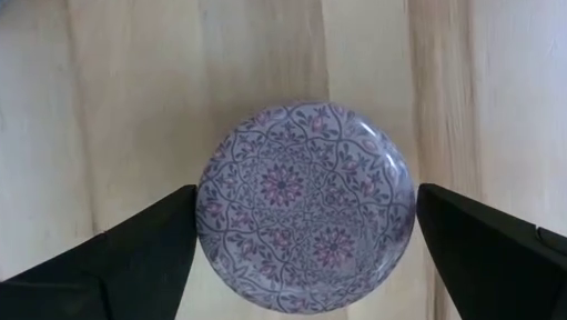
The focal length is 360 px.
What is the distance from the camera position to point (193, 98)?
0.424 ft

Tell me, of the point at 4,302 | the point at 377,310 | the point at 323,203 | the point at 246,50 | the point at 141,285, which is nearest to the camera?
the point at 4,302

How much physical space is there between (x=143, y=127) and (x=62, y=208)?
4.4 cm

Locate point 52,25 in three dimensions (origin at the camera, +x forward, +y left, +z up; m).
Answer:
(0.123, 0.080, 0.047)

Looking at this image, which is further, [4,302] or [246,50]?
[246,50]

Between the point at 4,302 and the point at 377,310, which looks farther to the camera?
the point at 377,310

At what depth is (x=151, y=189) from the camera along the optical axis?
0.14 m

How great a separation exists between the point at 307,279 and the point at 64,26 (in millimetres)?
116

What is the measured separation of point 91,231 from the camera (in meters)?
0.14

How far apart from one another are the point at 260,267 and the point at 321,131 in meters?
0.04

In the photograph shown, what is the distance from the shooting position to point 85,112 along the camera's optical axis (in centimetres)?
12.9

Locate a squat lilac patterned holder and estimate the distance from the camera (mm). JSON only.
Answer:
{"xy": [305, 206], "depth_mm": 99}

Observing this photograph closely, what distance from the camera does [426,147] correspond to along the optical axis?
0.447 ft

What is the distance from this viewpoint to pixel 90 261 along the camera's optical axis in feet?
0.21

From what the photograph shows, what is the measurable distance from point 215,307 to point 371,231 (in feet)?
0.25

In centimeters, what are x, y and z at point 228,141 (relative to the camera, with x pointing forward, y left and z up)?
(9.9, 1.5, 0.5)

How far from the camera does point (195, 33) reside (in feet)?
0.41

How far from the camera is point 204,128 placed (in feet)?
0.43
